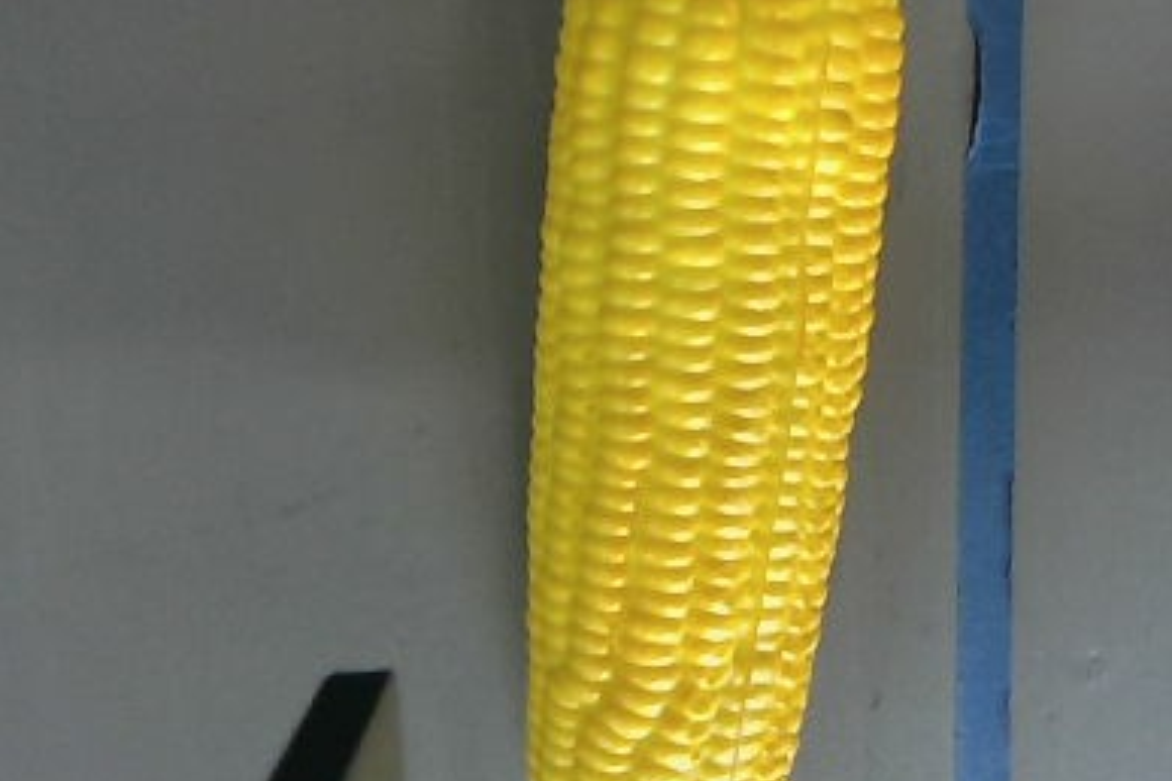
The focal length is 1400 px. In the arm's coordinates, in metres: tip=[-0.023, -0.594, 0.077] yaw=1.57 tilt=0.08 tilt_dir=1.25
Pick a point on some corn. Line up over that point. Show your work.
Corn: pixel (731, 46)
Where the gripper would land: (774, 562)
Error right in the image ~ -0.006 m
Error up in the image ~ 0.073 m
Image right, in the arm's axes = (cos(yaw), sin(yaw)) = (cos(1.57), sin(1.57)) = (0.001, 1.000)
Image up, in the arm's axes = (-sin(yaw), cos(yaw)) = (-1.000, 0.001)
Move = error right * image right + error up * image up = -0.006 * (0.001, 1.000) + 0.073 * (-1.000, 0.001) = (-0.073, -0.006) m
Goal = tip + move = (-0.023, -0.594) + (-0.073, -0.006) = (-0.096, -0.600) m
Length of the move = sqrt((-0.073)**2 + (-0.006)**2) = 0.073 m
Already lined up (within 0.02 m)? 0.073 >= 0.02, so no
